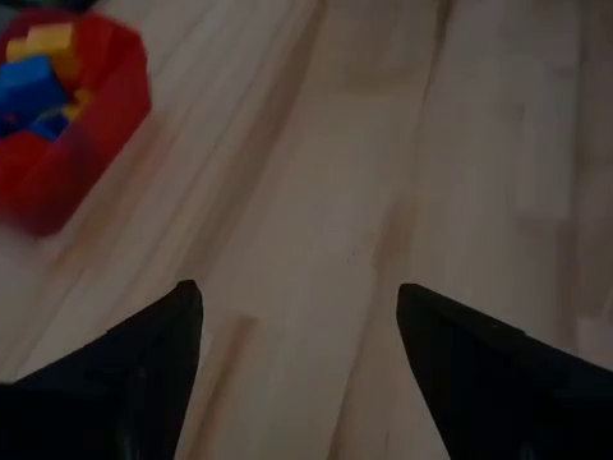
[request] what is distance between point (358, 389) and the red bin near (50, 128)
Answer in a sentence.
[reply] The segment joining point (358, 389) and the red bin near (50, 128) has a length of 11.5 inches.
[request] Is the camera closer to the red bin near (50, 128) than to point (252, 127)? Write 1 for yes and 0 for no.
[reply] 1
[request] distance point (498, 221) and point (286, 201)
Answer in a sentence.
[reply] A straight line from point (498, 221) to point (286, 201) would be 6.6 inches long.
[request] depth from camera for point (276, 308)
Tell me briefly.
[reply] Looking through the camera, point (276, 308) is about 11.5 inches away.
